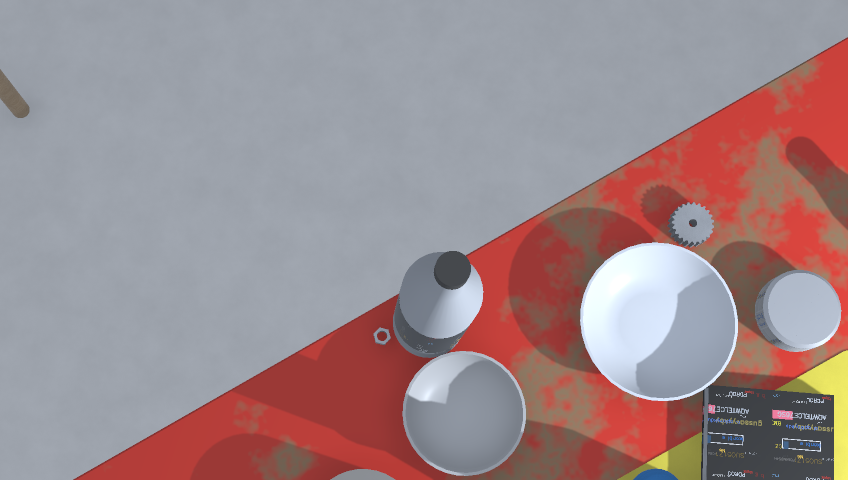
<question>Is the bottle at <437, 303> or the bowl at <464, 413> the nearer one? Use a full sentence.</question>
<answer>Out of the bottle at <437, 303> and the bowl at <464, 413>, closest to the camera is the bottle.</answer>
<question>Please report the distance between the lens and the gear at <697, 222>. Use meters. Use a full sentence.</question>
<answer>The estimated depth of the gear at <697, 222> from the camera is 1.35 meters.</answer>
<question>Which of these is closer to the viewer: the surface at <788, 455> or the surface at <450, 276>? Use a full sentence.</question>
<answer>Checking the surface at <788, 455> against the surface at <450, 276>, the one with less depth is the surface at <450, 276>.</answer>
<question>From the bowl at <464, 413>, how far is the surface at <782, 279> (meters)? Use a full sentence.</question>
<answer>The real-world distance between the bowl at <464, 413> and the surface at <782, 279> is approximately 0.37 meters.</answer>
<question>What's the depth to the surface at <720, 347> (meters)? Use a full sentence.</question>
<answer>Measured from the camera, the surface at <720, 347> is 1.31 meters away.</answer>
